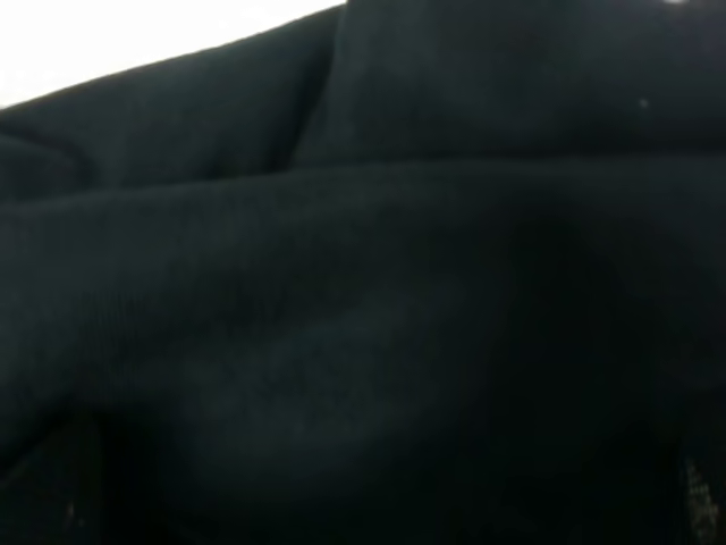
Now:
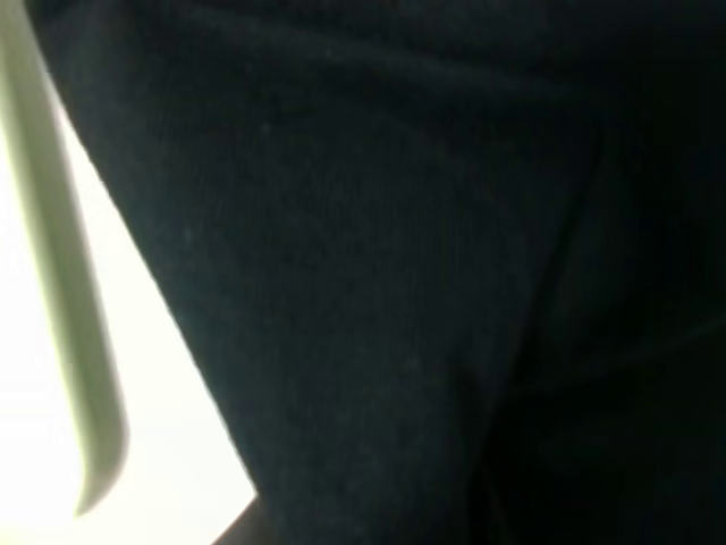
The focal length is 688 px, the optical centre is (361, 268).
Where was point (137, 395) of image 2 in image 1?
out of view
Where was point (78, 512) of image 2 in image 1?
out of view
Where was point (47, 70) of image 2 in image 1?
out of view
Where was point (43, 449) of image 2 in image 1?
out of view
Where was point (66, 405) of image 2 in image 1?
out of view
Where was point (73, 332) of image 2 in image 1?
out of view
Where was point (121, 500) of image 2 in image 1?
out of view
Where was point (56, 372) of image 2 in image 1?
out of view
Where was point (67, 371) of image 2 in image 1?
out of view
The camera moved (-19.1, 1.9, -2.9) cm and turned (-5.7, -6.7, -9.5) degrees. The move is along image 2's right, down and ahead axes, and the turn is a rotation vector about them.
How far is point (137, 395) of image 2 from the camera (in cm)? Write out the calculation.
In image 1: out of view, so can't triangulate
Depth by eye: about 18.3 cm
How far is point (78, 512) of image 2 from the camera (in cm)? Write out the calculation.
In image 1: out of view, so can't triangulate
Depth by eye: about 19.2 cm
